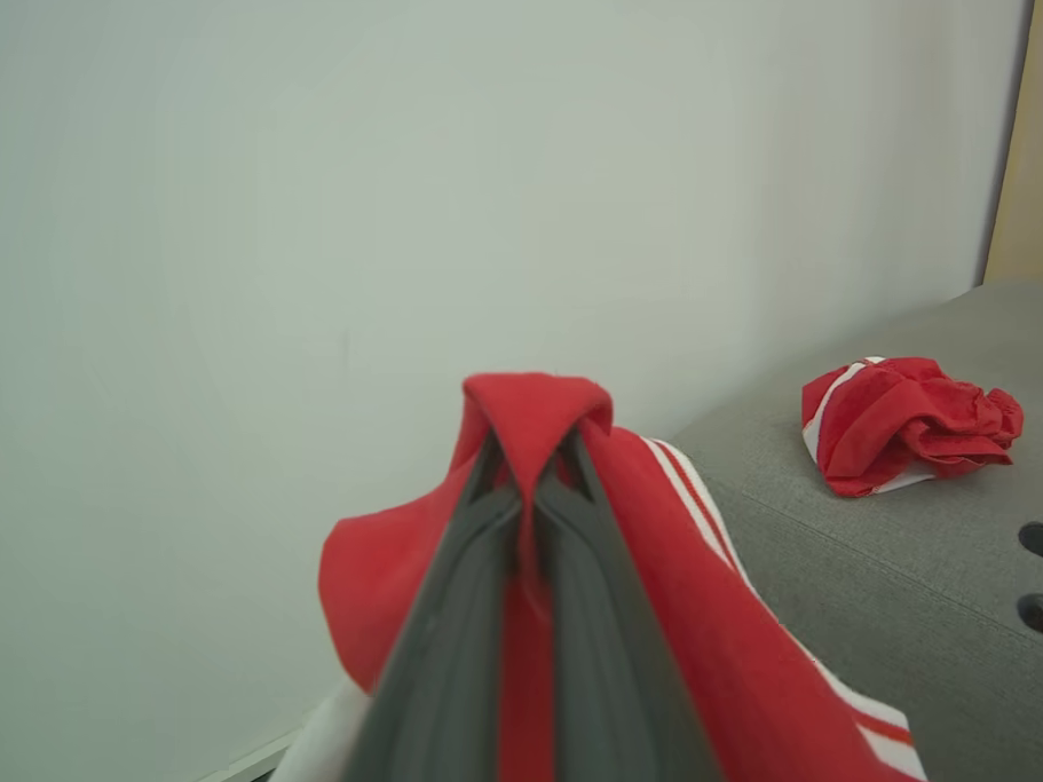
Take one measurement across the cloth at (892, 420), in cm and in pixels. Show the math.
Real size ≈ 18.8 cm
Endpoints: (804, 439), (1010, 395)
Size in the image = √((1010 − 804)² + (439 − 395)²) = 211 px
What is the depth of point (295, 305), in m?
0.485
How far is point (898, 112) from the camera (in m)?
0.915
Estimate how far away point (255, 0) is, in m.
0.403
